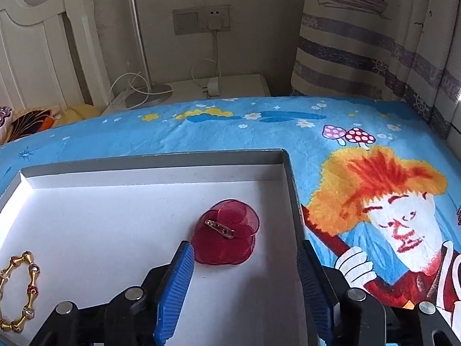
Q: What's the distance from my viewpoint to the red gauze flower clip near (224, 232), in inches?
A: 5.7 in
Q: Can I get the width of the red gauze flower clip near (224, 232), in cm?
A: 3.8 cm
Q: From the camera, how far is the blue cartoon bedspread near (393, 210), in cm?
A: 18.1 cm
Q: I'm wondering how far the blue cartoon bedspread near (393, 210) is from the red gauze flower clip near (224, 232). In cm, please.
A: 14.3 cm
